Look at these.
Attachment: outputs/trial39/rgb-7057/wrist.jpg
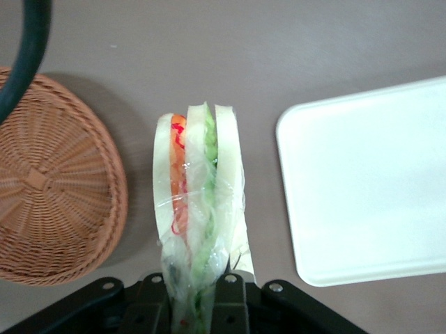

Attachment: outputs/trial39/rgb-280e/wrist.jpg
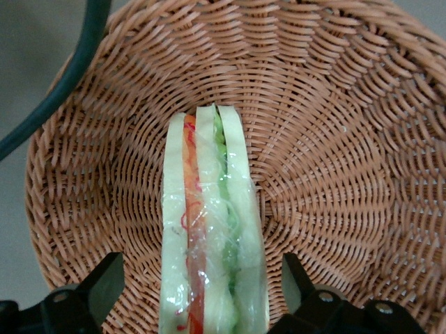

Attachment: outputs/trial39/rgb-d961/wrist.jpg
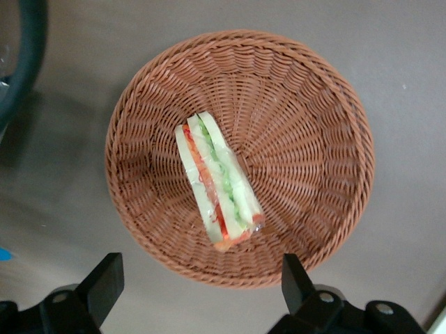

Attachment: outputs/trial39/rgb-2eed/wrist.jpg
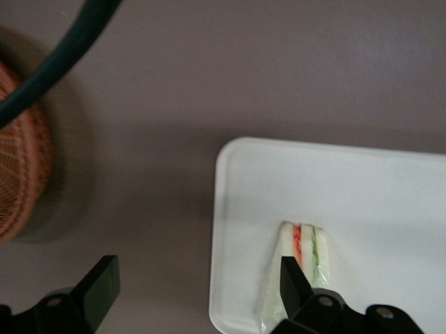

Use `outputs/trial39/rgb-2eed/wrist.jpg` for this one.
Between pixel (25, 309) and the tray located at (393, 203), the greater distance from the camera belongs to pixel (25, 309).
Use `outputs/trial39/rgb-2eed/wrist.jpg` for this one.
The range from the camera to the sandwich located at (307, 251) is 0.311 meters.
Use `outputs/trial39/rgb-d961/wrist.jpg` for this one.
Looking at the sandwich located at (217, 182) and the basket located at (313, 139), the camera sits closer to the sandwich.
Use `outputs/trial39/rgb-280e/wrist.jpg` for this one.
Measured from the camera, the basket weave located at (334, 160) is 0.192 meters away.
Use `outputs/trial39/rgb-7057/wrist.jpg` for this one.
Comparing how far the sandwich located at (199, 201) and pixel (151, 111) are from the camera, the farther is pixel (151, 111).
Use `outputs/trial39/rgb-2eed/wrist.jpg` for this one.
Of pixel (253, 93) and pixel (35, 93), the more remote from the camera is pixel (253, 93).
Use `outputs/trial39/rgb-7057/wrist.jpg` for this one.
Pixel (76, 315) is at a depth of 0.094 meters.
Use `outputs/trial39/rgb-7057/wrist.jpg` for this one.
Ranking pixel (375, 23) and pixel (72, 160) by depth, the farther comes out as pixel (72, 160).
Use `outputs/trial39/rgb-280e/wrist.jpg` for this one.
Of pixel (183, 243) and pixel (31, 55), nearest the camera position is pixel (183, 243).
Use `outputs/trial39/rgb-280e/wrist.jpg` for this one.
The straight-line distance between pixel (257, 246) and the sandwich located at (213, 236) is 0.023 meters.
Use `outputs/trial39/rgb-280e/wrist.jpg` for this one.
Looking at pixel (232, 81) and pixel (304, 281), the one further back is pixel (232, 81).
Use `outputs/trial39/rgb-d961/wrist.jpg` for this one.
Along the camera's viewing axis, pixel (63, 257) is 0.413 meters out.
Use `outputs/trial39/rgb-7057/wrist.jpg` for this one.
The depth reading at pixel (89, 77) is 0.360 meters.
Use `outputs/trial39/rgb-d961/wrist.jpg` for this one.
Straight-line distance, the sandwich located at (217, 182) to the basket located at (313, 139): 0.135 meters.
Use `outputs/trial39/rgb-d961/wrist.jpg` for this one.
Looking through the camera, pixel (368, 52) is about 0.301 meters away.
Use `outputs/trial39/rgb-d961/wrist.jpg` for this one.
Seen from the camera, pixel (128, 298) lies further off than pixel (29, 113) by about 0.071 meters.
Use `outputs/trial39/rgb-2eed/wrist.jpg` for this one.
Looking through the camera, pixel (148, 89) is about 0.318 meters away.
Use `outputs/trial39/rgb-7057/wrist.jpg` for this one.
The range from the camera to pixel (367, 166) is 0.361 meters.
